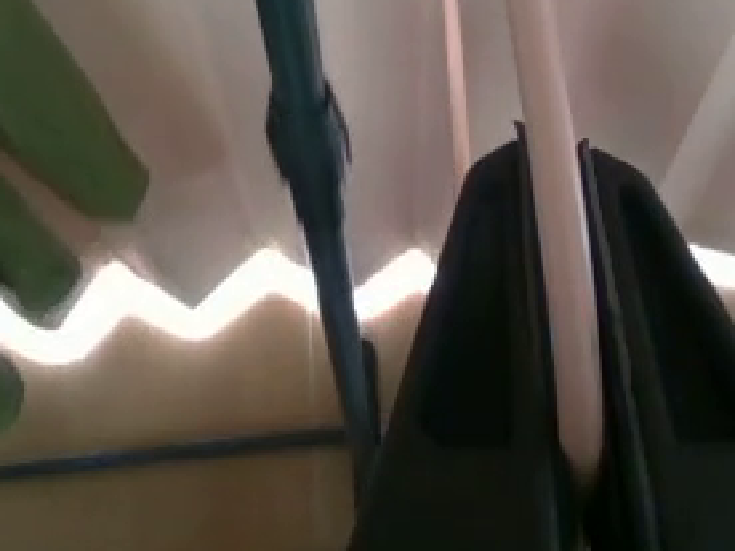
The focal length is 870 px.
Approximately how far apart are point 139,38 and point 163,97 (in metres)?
0.09

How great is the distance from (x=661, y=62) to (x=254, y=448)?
648 mm

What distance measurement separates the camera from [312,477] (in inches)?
42.28

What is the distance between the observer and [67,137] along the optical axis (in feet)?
1.88

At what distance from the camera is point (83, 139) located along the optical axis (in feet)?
1.91

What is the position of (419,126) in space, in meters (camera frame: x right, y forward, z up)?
(0.055, 0.880, 0.152)

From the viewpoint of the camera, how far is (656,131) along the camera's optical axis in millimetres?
898

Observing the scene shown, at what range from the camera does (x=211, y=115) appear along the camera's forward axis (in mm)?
827

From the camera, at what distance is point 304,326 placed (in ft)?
3.72

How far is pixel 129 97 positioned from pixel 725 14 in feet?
1.77

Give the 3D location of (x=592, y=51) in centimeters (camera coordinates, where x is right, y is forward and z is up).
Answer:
(20.6, 76.2, 20.4)

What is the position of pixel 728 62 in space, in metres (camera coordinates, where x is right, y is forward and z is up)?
(0.355, 0.801, 0.209)

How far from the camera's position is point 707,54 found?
792mm

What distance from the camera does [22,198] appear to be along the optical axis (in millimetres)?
617

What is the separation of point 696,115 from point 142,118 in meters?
0.56

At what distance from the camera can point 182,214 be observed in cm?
98.9
